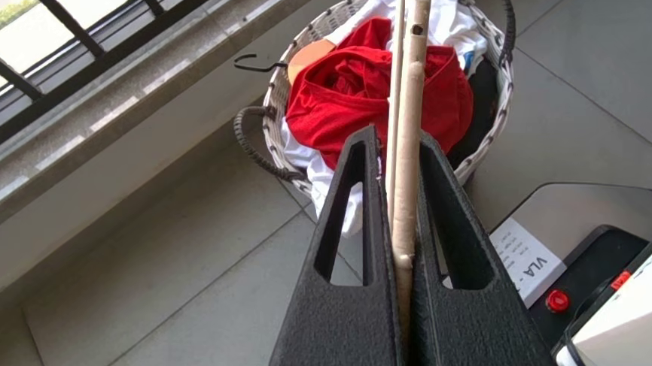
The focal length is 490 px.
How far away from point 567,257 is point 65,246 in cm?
98.0

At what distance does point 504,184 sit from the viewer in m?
0.993

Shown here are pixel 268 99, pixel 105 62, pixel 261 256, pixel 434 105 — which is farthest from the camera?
pixel 261 256

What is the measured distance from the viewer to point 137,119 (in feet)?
3.076

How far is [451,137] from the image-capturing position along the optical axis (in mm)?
663

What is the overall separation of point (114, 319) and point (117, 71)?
0.513 m

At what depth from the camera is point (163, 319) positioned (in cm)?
104.3

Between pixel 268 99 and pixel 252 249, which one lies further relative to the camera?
pixel 252 249

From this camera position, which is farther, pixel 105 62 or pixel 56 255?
pixel 56 255

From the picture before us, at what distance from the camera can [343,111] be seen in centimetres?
64.6

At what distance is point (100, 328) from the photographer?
106.0 cm

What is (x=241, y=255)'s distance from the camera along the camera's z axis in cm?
106.3

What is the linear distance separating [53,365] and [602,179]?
1.178 m

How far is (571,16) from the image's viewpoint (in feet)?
3.650

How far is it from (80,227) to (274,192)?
413mm

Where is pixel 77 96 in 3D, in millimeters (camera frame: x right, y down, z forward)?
(-465, -164, 940)

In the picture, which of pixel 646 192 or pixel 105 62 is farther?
pixel 105 62

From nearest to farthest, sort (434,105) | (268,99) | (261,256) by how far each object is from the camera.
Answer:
(434,105) → (268,99) → (261,256)

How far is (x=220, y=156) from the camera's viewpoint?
3.813 ft

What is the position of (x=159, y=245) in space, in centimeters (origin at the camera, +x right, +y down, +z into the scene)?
(-36.2, 13.6, 110.6)

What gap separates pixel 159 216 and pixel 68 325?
28.7 cm

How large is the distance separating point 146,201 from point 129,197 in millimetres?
46

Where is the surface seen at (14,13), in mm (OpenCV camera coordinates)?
(-507, -277, 811)
